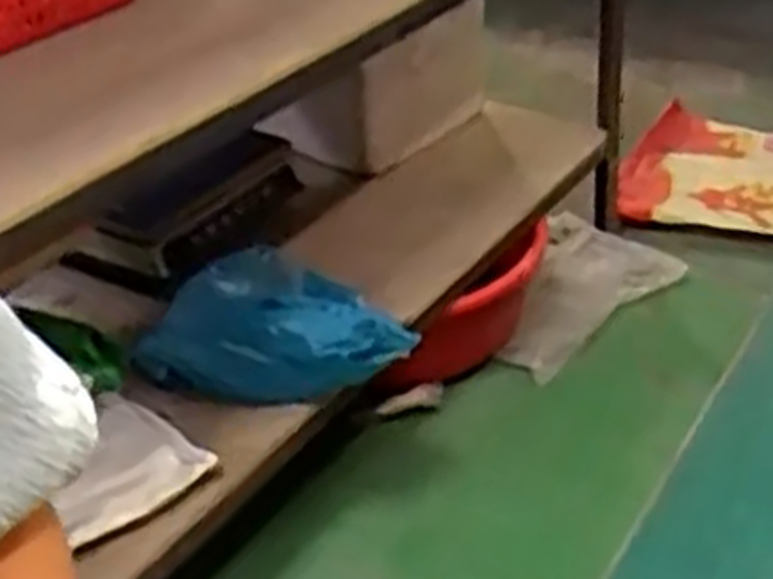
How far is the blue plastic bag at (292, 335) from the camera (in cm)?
134.7
